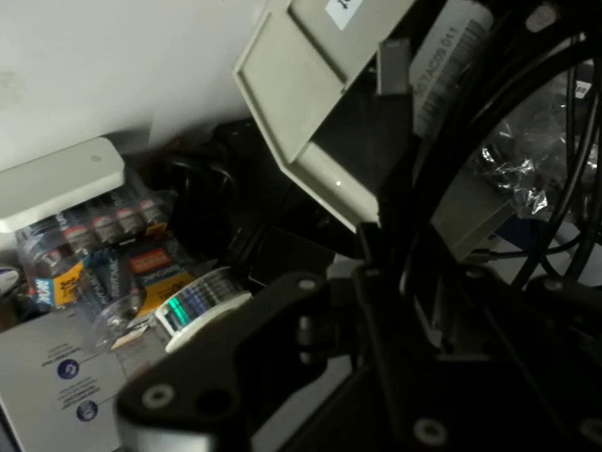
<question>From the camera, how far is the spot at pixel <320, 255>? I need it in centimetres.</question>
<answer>about 36.0 centimetres</answer>
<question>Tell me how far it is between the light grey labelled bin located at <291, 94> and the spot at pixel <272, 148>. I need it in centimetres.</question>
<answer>about 2.8 centimetres</answer>
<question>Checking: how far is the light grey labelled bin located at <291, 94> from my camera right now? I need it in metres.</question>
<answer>about 0.210 metres</answer>
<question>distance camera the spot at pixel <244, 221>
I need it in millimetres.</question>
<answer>about 378 millimetres</answer>
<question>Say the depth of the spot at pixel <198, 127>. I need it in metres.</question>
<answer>about 0.331 metres</answer>
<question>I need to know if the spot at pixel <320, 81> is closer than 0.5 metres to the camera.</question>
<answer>yes</answer>
